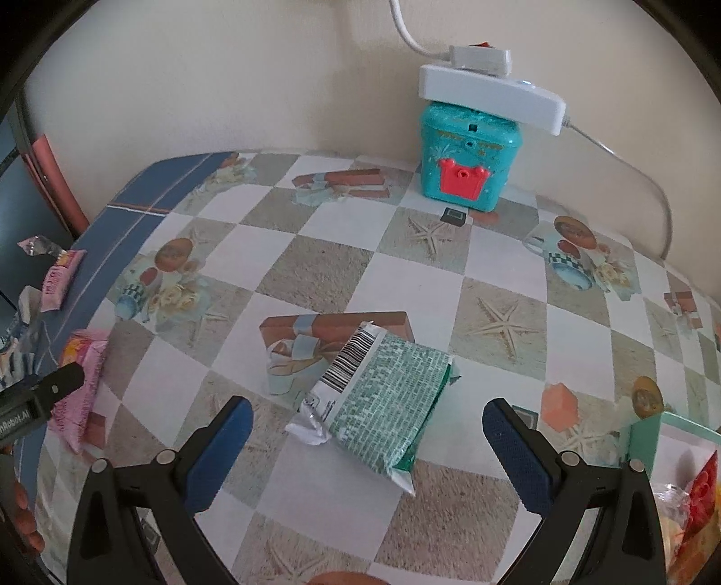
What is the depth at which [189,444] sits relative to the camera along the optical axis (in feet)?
0.223

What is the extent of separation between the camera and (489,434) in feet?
0.317

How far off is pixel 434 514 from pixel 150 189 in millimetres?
515

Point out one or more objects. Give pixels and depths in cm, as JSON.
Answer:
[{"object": "green snack packet", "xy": [379, 401], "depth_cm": 11.7}, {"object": "white power strip", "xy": [491, 95], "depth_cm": 13.7}, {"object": "teal box", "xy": [469, 158], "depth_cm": 17.9}]

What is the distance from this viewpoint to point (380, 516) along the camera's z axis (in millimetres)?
111

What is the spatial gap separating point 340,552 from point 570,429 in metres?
0.147

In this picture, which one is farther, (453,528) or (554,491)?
(453,528)

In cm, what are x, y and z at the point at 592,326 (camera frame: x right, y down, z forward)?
(17.3, 0.7, 15.8)

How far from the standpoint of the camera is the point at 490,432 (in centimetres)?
9.6

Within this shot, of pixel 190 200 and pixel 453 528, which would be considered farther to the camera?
pixel 190 200

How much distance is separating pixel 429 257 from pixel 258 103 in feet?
0.966

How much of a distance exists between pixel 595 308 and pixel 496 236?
0.105 metres

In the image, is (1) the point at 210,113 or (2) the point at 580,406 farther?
(1) the point at 210,113

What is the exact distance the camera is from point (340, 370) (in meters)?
0.124

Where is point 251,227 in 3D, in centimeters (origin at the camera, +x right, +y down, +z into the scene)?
(-10.1, -7.9, 22.2)

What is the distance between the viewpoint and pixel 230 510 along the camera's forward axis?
111 mm

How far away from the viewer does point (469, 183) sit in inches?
7.87

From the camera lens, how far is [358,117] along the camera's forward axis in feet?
0.805
